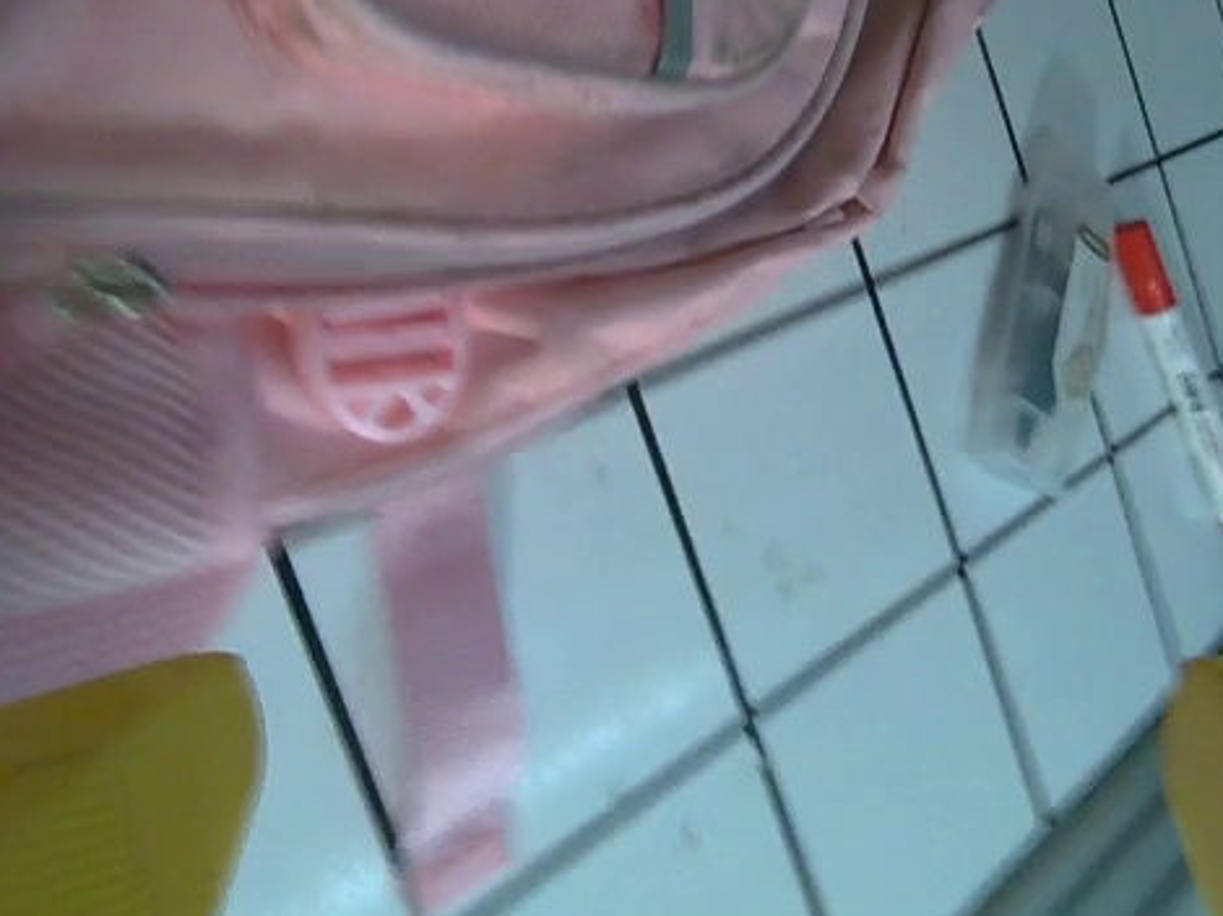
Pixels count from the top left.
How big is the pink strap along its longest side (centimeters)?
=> 9.3
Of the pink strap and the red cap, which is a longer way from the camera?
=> red cap
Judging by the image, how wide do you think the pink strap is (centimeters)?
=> 2.9
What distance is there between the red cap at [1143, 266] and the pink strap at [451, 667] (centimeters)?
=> 31.6
